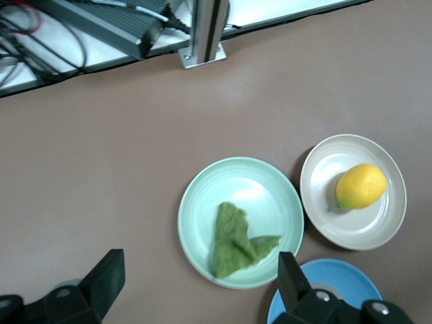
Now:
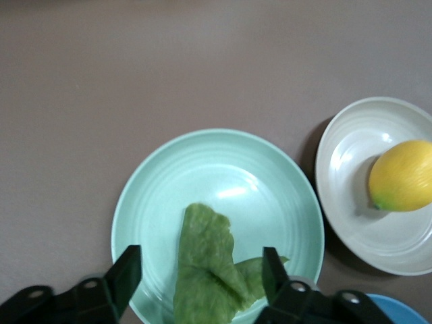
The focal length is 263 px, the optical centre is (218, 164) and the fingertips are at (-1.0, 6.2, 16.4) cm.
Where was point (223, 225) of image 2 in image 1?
[241, 215]
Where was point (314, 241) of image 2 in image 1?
[298, 228]
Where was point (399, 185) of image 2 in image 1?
[351, 193]
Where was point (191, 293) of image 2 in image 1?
[223, 253]
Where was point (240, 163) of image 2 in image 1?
[252, 177]
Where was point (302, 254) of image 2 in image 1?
[290, 235]
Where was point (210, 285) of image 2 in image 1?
[234, 249]
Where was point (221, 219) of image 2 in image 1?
[240, 211]
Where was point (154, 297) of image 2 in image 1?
[201, 254]
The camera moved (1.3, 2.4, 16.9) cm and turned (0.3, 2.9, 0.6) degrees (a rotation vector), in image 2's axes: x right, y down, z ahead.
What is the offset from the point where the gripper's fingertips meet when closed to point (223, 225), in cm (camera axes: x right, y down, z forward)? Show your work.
Match in image 1: (241, 215)
Lens distortion: small
With the camera's turn undone = (241, 215) rotated by (-0.3, -2.9, -0.6) degrees = (228, 216)
Parallax in y = 216 - 225 = -9 px, too small to triangulate
Estimated depth ≈ 25.5 cm
Right of the camera = (x - centre x) × depth / focal length = (223 - 218) × 25.5 / 263 = 0.5 cm
Down from the camera = (y - centre y) × depth / focal length = (225 - 164) × 25.5 / 263 = 5.9 cm
Offset = (right, down, depth) - fingertips = (0.5, 5.9, 25.5) - (-1.0, 6.2, 16.4) = (1.5, -0.3, 9.1) cm
Between the fingers? no
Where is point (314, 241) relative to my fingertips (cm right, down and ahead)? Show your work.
Match in image 1: (298, 228)
Lens distortion: small
With the camera's turn undone = (298, 228) rotated by (-0.3, -2.9, -0.6) degrees = (284, 228)
Parallax in x = 284 - 314 = -30 px
Pixels from centre = 284 - 218 = 66 px
Depth = (focal length × move right - pixels from centre × move ahead) / parallax = (263 × 1.3 - 66 × 16.9) / (-30) = (341.9 - 1115.4) / (-30) = -773.5 / (-30) = 25.8 cm
Right of the camera ≈ 9.6 cm
Down from the camera ≈ 7.7 cm
Offset = (right, down, depth) - fingertips = (9.6, 7.7, 25.8) - (-1.0, 6.2, 16.4) = (10.6, 1.5, 9.4) cm
Between the fingers? no
